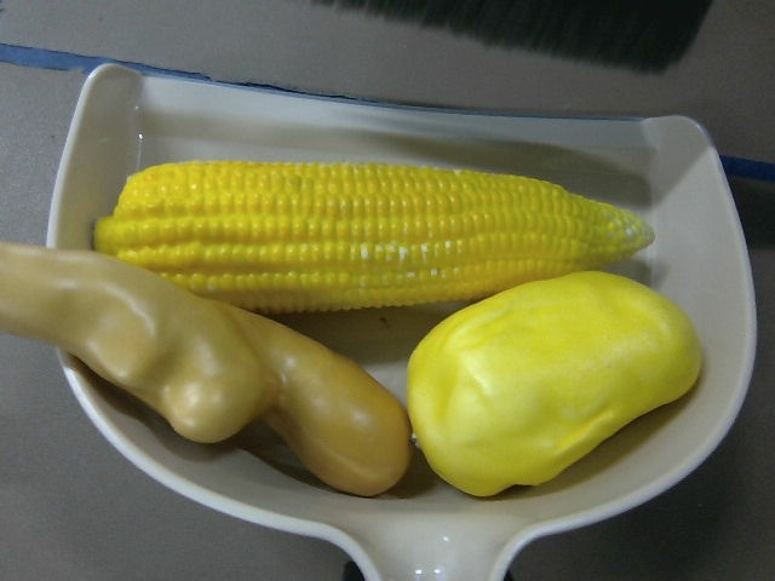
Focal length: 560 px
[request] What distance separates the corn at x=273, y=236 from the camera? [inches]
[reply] The depth is 7 inches.
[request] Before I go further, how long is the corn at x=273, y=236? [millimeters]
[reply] Maybe 191 millimeters.
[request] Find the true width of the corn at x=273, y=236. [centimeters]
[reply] About 5 centimeters across.
